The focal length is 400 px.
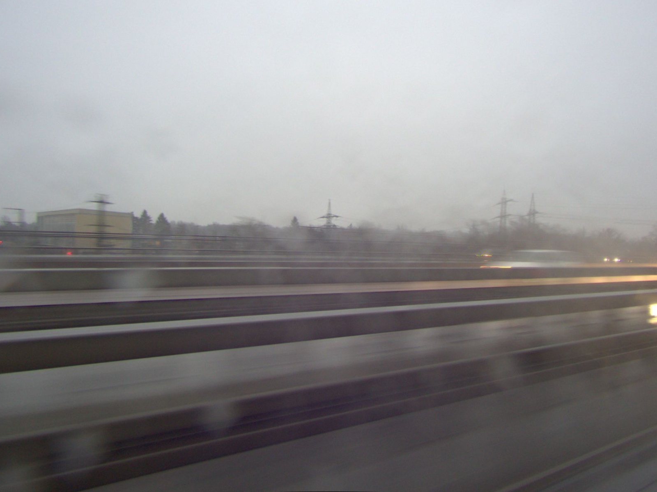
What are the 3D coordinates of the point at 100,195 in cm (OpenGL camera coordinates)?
(-2996, 636, -5350)

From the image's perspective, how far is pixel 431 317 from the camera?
10.2ft

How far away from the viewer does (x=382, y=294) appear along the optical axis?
15.2 ft

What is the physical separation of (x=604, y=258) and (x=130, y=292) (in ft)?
23.3

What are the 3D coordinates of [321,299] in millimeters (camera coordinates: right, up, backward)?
(-80, -589, -4610)

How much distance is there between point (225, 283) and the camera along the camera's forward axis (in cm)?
370

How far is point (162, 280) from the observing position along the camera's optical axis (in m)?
3.39

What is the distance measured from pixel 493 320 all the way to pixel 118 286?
10.3 ft

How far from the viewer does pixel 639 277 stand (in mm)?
8306

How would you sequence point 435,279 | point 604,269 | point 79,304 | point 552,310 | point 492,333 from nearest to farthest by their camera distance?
1. point 79,304
2. point 552,310
3. point 435,279
4. point 492,333
5. point 604,269

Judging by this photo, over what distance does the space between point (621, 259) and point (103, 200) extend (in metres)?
59.1

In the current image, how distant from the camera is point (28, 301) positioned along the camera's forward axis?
10.8 feet

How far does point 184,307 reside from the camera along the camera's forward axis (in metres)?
3.86

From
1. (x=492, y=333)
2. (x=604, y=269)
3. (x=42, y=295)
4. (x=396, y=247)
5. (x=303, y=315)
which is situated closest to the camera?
(x=42, y=295)

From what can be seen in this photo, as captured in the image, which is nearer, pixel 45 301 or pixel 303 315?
pixel 45 301

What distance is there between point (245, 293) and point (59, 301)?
1.61 meters

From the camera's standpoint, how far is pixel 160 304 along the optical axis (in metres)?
3.78

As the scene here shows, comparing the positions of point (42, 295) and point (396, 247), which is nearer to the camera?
point (42, 295)

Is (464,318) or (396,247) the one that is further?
(396,247)

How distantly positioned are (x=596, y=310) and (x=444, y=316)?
254cm

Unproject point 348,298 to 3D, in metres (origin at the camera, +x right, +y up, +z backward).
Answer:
(0.23, -0.61, -4.83)

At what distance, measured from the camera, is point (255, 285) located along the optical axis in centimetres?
393

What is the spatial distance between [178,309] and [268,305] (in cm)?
85
